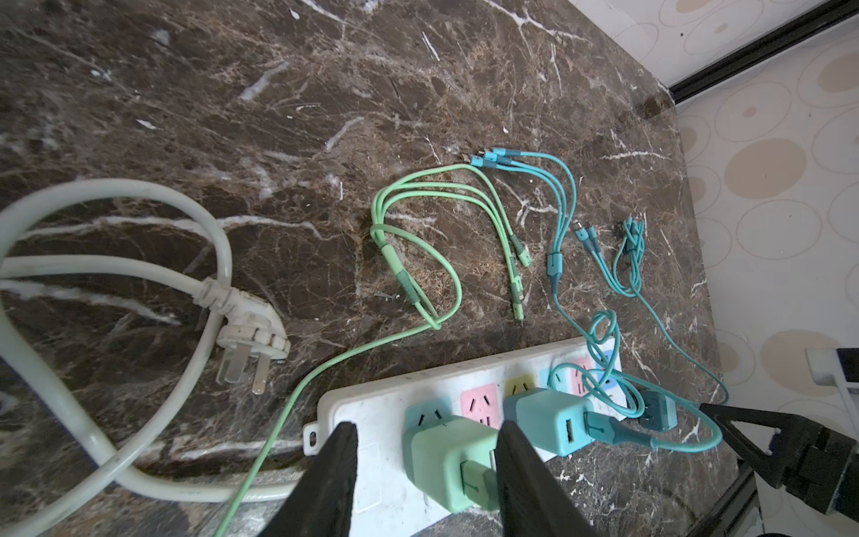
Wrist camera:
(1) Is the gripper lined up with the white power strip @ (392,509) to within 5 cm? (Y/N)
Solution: N
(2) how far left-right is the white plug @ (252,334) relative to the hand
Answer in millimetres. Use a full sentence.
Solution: I need to move sideways to line up with the white plug @ (252,334), and the move is 82 mm left.
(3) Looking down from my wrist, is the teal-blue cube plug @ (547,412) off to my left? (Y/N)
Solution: N
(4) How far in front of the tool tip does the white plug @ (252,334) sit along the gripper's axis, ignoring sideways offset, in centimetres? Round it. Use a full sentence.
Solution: Counting only the direction the gripper points, the white plug @ (252,334) is ahead of the jaw tips by 5 cm.
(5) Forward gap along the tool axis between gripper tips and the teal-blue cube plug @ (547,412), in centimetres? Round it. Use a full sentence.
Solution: The along-axis distance from the fingertips to the teal-blue cube plug @ (547,412) works out to 7 cm.
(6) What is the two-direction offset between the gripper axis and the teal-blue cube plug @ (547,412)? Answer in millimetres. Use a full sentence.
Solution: In the end effector's frame, pointing the fingers straight at the teal-blue cube plug @ (547,412) calls for a shift of 76 mm right and 73 mm down.
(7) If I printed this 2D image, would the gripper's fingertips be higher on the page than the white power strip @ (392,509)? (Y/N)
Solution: Y.
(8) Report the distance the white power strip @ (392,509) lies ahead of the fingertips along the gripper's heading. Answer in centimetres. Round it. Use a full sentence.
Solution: Projected onto the approach axis, the distance from the fingertips to the white power strip @ (392,509) comes to 3 cm.
